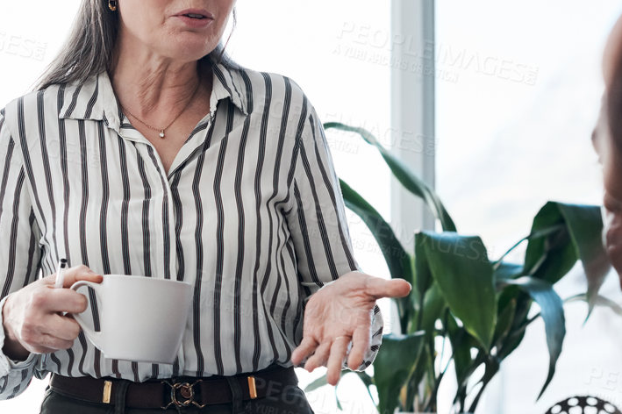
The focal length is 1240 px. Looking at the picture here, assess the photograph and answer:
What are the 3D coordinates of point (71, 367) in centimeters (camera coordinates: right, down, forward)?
(-34, 23, 173)

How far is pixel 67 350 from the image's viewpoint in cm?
170

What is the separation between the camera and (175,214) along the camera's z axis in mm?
1850

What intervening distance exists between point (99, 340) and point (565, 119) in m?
1.90

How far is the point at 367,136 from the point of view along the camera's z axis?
2.64 m

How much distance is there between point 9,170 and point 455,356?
1.05 m

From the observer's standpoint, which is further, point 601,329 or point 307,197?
point 601,329

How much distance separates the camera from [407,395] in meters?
2.50

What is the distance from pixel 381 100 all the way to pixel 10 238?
4.81 feet

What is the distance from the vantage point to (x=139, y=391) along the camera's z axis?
1702 millimetres

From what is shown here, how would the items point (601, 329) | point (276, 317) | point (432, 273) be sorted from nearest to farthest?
1. point (276, 317)
2. point (432, 273)
3. point (601, 329)

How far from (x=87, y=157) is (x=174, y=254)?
20 cm

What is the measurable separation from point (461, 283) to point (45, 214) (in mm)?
871

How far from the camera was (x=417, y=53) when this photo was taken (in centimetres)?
314

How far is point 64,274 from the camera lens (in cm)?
145

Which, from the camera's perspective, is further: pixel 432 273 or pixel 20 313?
pixel 432 273

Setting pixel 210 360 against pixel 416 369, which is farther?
pixel 416 369

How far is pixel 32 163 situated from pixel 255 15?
1395mm

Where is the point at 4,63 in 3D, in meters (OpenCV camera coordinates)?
(-0.76, -0.36, 3.13)

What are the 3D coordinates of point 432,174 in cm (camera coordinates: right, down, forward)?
(30, -8, 310)

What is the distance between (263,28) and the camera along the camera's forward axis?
3142 millimetres

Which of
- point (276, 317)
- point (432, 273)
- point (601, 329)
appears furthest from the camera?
point (601, 329)

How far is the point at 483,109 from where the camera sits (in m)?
3.10
